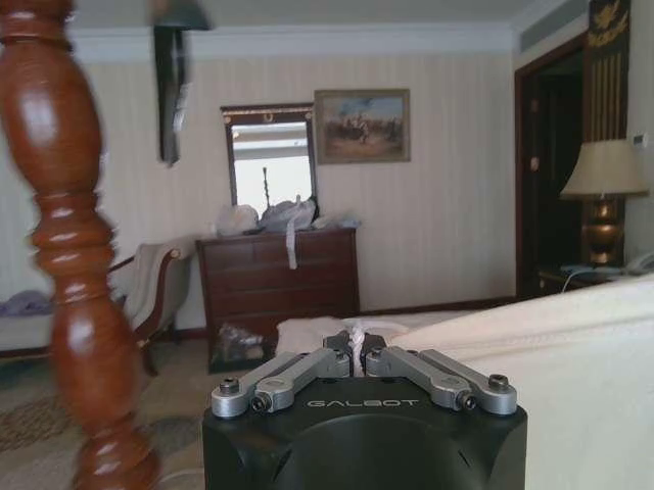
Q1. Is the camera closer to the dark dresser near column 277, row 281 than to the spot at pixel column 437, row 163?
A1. Yes.

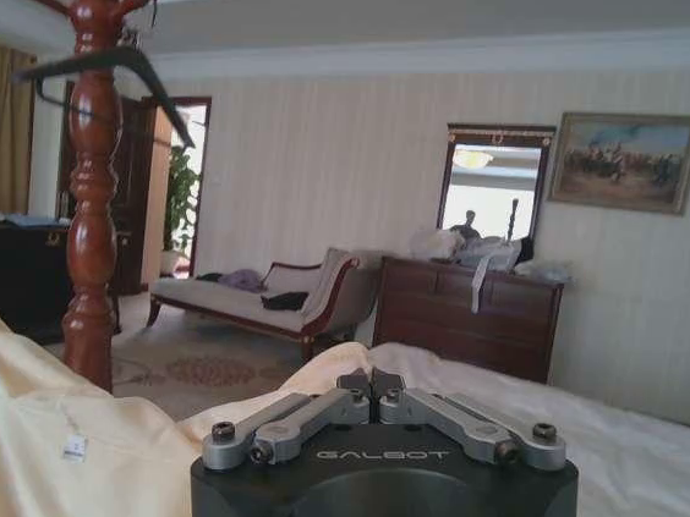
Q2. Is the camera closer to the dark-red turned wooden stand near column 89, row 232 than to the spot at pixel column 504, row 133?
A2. Yes.

